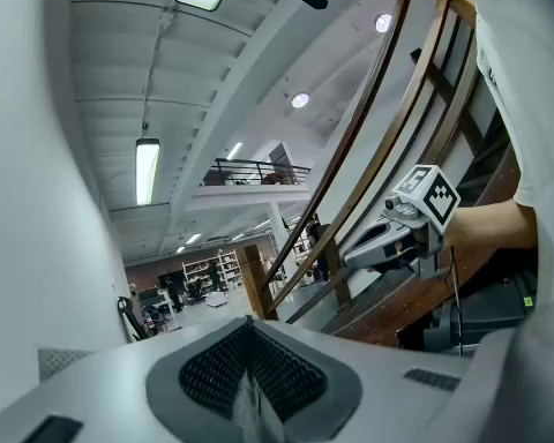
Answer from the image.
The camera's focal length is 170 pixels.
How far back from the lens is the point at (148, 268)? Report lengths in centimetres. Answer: Roughly 487.1 cm from the viewpoint.
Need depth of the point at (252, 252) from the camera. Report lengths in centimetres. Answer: It's about 148.3 cm away.
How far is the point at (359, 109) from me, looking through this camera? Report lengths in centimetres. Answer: 72.6 cm from the camera.
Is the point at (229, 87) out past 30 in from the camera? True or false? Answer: True
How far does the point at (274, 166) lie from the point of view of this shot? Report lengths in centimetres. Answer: That's 569.5 cm.
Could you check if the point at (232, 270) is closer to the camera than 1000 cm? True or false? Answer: True
